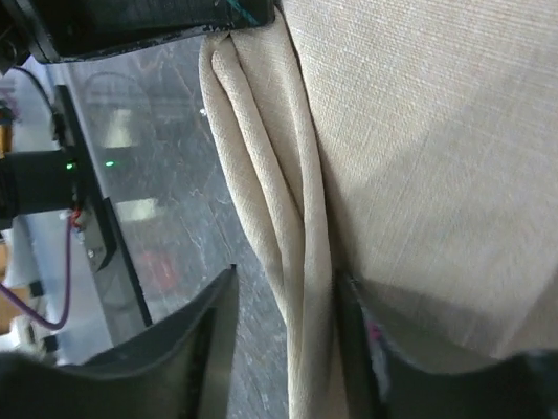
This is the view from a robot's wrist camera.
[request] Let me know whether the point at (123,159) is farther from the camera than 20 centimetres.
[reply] yes
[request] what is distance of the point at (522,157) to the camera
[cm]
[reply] The depth is 10 centimetres.
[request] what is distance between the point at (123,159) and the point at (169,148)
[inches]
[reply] Just about 4 inches.
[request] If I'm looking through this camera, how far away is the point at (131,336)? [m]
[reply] 0.40 metres.
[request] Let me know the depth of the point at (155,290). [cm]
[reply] The camera is 33 centimetres from the point at (155,290).
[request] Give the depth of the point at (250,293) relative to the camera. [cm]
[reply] The depth is 22 centimetres.
